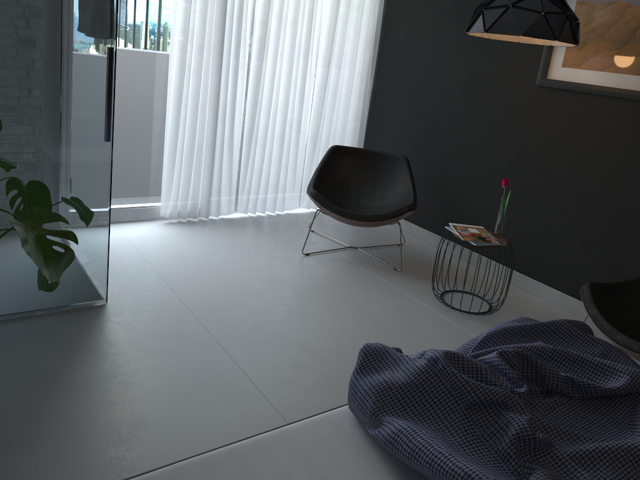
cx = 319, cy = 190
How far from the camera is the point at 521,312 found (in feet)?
11.0

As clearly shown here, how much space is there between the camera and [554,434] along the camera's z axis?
1.39m

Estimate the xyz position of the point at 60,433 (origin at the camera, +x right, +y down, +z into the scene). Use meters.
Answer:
(-0.89, 0.84, 1.90)

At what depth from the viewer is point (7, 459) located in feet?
5.77

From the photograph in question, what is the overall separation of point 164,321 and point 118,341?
0.27 metres

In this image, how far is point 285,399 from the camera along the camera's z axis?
2242mm

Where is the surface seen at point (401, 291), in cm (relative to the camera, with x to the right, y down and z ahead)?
(51, 63, 343)

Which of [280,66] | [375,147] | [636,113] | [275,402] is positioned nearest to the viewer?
[275,402]

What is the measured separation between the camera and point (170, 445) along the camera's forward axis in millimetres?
1909

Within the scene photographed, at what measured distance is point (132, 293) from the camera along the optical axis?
116 inches

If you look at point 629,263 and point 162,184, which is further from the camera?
point 162,184

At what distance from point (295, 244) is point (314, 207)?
91 centimetres

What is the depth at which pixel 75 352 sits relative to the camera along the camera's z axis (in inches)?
93.2

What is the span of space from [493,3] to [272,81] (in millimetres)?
1887

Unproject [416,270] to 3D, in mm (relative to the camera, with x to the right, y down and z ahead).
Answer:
(664, 551, 3796)

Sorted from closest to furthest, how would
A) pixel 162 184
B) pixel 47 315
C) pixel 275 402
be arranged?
pixel 275 402
pixel 47 315
pixel 162 184

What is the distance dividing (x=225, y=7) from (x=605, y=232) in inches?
113

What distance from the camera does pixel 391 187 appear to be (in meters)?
4.14

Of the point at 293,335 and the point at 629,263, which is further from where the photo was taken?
the point at 629,263

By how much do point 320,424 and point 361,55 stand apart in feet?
12.1

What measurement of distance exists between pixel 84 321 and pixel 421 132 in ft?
9.34

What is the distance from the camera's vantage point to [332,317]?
298 centimetres
